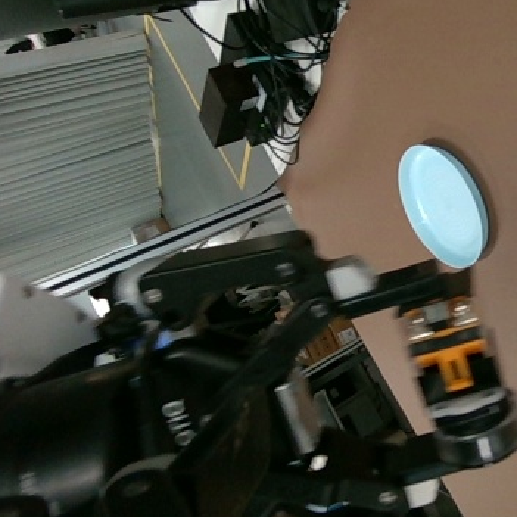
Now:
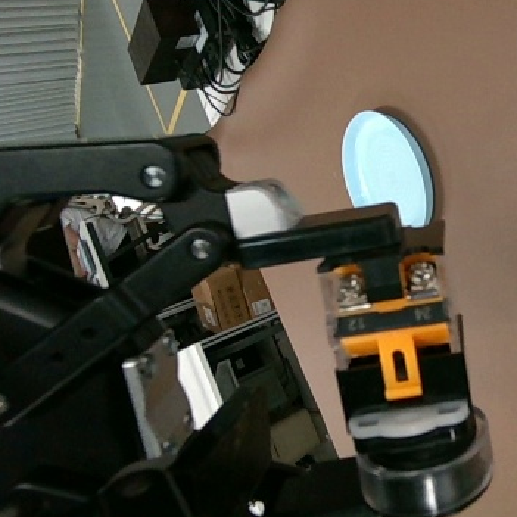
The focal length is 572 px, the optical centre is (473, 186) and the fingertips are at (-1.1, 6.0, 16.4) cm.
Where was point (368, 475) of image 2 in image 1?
[442, 441]
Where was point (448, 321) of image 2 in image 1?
[481, 338]
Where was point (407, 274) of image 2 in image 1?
[450, 311]
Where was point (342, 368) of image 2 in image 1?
[419, 375]
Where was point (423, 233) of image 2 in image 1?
[459, 280]
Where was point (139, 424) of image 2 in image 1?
[291, 426]
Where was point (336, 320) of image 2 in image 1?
[410, 345]
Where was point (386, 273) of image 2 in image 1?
[438, 312]
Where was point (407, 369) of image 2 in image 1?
[459, 371]
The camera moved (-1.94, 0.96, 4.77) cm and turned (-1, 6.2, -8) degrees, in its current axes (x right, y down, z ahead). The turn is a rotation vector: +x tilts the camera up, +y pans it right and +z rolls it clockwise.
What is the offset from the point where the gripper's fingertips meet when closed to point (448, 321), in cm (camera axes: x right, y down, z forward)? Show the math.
Same point in image 1: (481, 338)
Lens distortion: small
Without the rotation = (481, 338) rotated by (1, -6.2, 8) degrees = (399, 324)
Shift in x = 399 - 448 = -49 px
Pixels from centre = 399 - 473 = -74 px
Depth = (focal length × move right - pixels from centre × move ahead) / shift = (572 × (-1.94) - (-74) × 4.77) / (-49) = (-1109.68 - (-352.98)) / (-49) = -756.7 / (-49) = 15.4 cm
Right of the camera = (x - centre x) × depth / focal length = (448 - 473) × 15.4 / 572 = -0.7 cm
Down from the camera = (y - centre y) × depth / focal length = (321 - 186) × 15.4 / 572 = 3.6 cm
From the fingertips = (right, down, depth) - fingertips = (-0.7, 3.6, 15.4) - (-1.1, 6.0, 16.4) = (0.4, -2.4, -1.0) cm
Between the fingers? no
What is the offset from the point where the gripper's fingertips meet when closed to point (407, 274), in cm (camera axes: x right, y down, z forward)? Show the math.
Same point in image 1: (450, 311)
Lens distortion: small
Without the rotation = (450, 311) rotated by (1, -6.2, 8) degrees = (371, 293)
Shift in x = 371 - 407 = -36 px
Pixels from centre = 371 - 473 = -102 px
Depth = (focal length × move right - pixels from centre × move ahead) / shift = (572 × (-1.94) - (-102) × 4.77) / (-36) = (-1109.68 - (-486.54)) / (-36) = -623.14 / (-36) = 17.3 cm
Right of the camera = (x - centre x) × depth / focal length = (407 - 473) × 17.3 / 572 = -2.0 cm
Down from the camera = (y - centre y) × depth / focal length = (274 - 186) × 17.3 / 572 = 2.7 cm
From the fingertips = (right, down, depth) - fingertips = (-2.0, 2.7, 17.3) - (-1.1, 6.0, 16.4) = (-0.9, -3.3, 0.9) cm
Between the fingers? no
